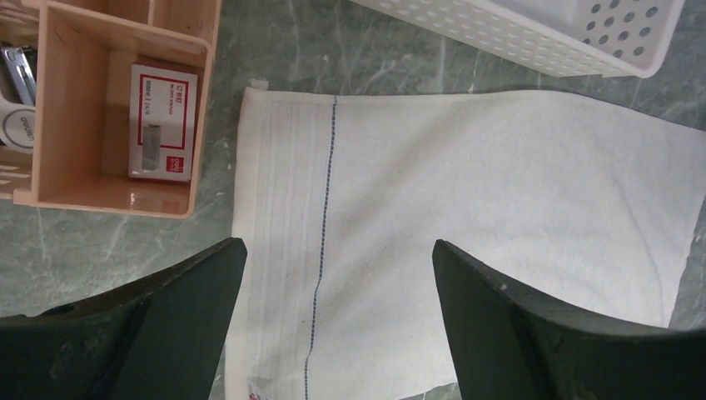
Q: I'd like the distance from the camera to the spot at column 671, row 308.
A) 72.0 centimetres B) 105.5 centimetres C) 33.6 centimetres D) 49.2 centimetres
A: D
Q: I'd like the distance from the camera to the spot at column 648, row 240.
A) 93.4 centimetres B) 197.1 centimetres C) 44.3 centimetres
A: C
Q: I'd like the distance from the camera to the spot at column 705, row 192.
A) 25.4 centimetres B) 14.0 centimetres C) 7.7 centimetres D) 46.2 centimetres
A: D
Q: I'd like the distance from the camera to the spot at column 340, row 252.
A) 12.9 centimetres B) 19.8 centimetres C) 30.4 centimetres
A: C
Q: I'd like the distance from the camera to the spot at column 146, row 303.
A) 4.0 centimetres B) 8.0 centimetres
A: B
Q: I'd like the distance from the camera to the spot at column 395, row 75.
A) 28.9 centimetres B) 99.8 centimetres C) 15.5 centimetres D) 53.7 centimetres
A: A
